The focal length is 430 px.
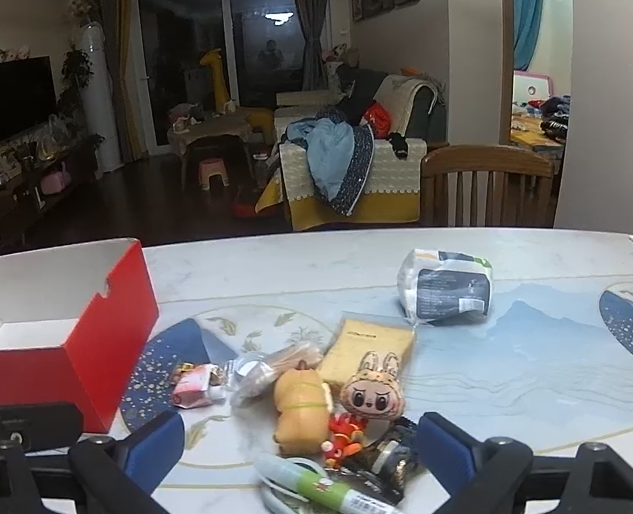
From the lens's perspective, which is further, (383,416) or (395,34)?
(395,34)

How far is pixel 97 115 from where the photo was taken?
164.50 inches

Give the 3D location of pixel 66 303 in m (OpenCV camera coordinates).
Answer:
(-0.344, 0.055, 0.527)

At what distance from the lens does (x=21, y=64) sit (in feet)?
9.763

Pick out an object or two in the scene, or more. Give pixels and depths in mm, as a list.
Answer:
- pen (341, 493): 266 mm
- box (79, 348): 331 mm
- doll (373, 393): 332 mm
- dark wrapper (394, 457): 293 mm
- plush toy (300, 404): 329 mm

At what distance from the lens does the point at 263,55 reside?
4612 millimetres

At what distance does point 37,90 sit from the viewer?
10.753 feet

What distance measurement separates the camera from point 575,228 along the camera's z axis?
3.711 feet

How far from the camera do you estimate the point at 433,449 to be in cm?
11.1

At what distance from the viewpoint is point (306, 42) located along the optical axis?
15.004ft

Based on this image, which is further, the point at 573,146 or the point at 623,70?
the point at 573,146

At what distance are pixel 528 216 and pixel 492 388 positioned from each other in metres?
1.083

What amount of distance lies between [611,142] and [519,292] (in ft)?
2.348

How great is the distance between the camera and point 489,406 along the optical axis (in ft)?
1.222

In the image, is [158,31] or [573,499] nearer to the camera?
[573,499]

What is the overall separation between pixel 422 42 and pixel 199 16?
3.199 m

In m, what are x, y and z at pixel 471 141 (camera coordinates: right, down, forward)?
(0.810, -0.624, 2.141)

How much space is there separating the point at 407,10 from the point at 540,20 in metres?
3.132
